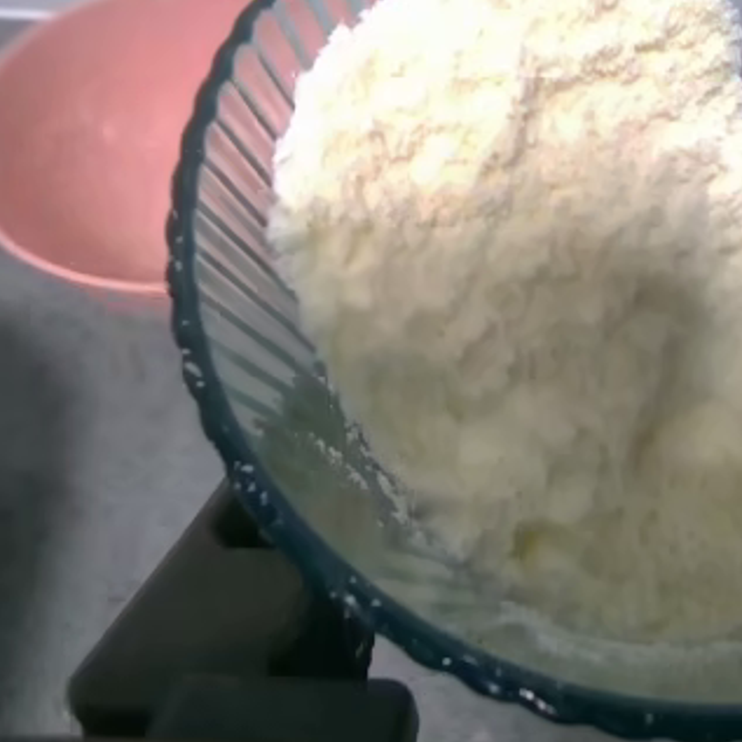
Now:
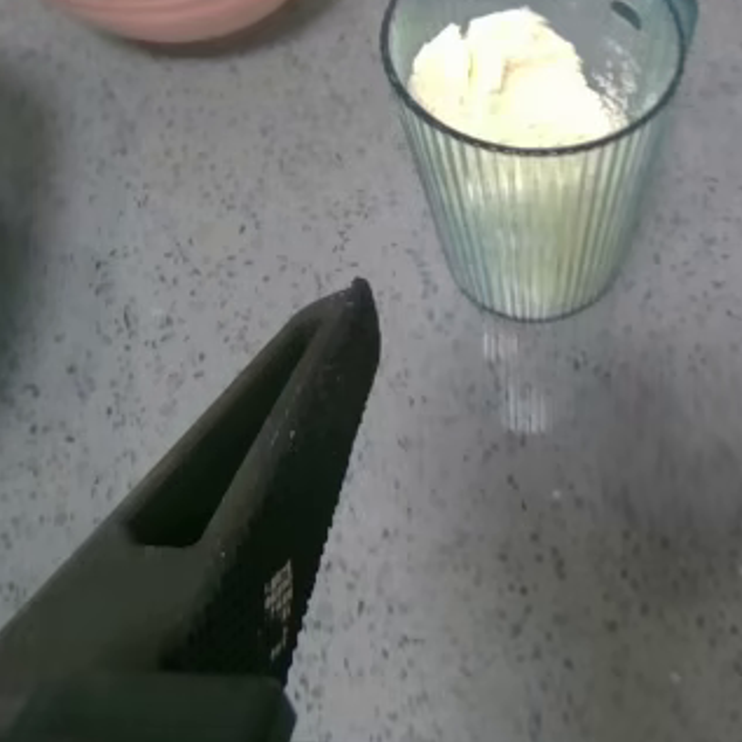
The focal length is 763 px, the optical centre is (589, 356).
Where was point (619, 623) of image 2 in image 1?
out of view
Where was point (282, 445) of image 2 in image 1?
on the gripper
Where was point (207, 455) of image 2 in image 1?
on the gripper
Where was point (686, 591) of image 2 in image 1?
out of view
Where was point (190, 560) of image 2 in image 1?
on the gripper
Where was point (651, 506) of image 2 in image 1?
out of view
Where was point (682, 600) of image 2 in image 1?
out of view
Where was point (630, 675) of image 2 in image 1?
out of view
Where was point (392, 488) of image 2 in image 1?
out of view
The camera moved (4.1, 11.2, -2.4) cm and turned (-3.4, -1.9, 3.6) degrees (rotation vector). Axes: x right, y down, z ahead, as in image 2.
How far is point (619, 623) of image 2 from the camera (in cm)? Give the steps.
Same point in image 1: out of view, so can't triangulate
Depth by eye ~ 24.7 cm
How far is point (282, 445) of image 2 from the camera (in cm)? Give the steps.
Same point in image 1: it moves with the camera, so can't triangulate
Depth by eye ~ 8.6 cm
